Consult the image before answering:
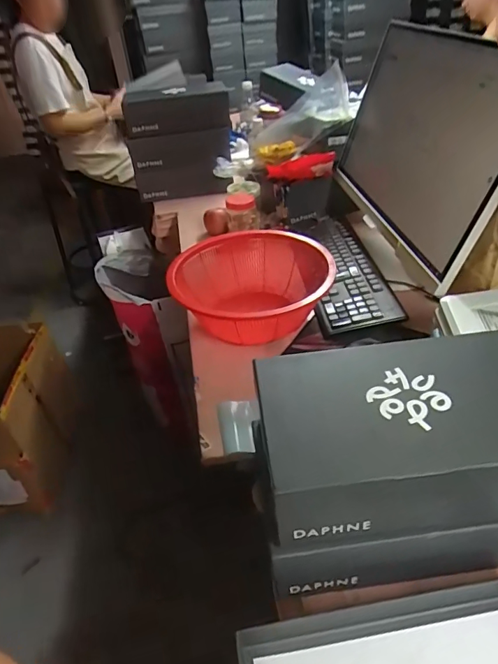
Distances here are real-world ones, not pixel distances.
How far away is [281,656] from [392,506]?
190mm

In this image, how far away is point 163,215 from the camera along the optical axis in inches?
52.54

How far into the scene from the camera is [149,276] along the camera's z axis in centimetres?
145.7

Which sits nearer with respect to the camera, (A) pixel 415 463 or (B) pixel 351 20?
(A) pixel 415 463

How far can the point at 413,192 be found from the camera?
4.297 feet

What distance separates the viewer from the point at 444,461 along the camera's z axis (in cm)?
39.5

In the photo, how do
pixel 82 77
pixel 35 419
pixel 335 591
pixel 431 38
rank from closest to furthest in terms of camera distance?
pixel 335 591, pixel 431 38, pixel 35 419, pixel 82 77

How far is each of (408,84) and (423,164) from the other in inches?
8.96

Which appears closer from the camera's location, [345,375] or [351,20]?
[345,375]

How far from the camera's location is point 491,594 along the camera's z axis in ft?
1.516

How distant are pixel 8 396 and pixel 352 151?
1.084m

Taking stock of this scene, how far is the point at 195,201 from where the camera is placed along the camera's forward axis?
52.03 inches

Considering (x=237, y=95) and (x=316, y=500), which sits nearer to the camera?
(x=316, y=500)

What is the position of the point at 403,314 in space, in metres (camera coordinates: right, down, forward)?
(0.280, -0.031, 0.830)

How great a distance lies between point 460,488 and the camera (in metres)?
0.408

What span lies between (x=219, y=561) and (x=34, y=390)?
762 millimetres

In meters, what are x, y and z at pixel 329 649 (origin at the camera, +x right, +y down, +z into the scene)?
(0.080, 0.315, 0.448)

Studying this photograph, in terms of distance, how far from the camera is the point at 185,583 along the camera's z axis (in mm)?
1377

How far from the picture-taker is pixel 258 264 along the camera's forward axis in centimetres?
101.9

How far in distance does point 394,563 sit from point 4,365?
53.68 inches

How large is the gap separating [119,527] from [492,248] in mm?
1321

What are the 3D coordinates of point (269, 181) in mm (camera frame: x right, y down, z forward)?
(53, -378, 1156)

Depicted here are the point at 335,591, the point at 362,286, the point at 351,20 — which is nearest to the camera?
the point at 335,591
